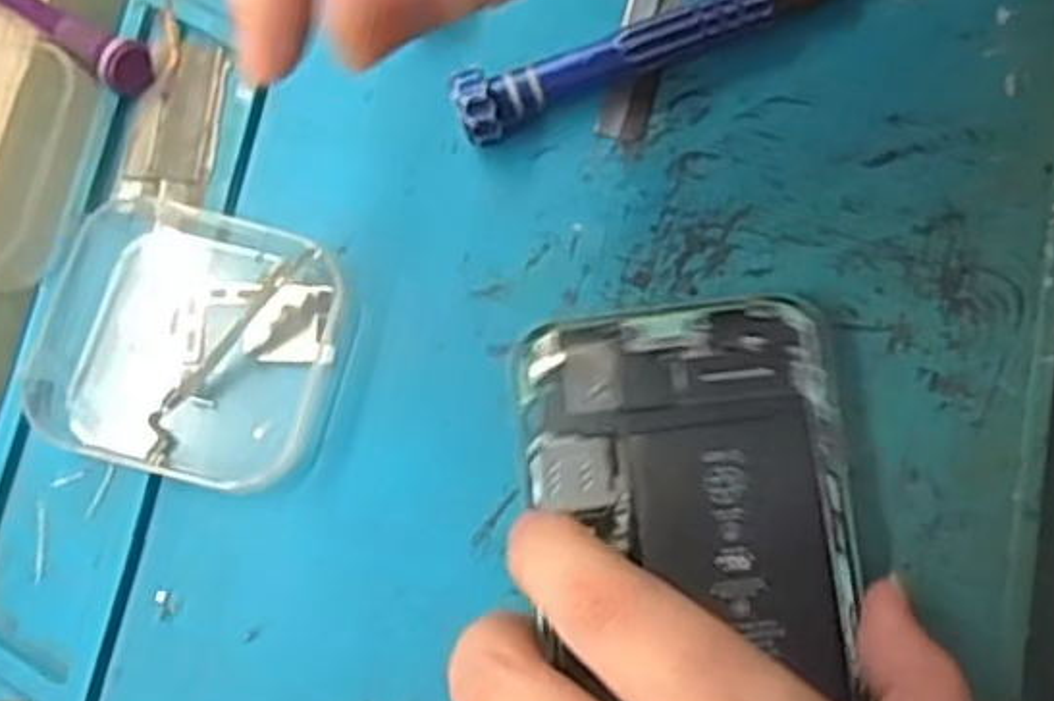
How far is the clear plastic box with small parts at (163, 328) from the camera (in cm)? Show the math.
Opposite edges: (46, 305), (333, 386)
True span ≈ 7.1 cm
Apparent span = √((333 - 46)² + (386 - 305)²) = 298 px
Focal length ≈ 1090 px
Depth = focal length · true span / apparent span = 1090 · 7.1 / 298 = 26.0 cm
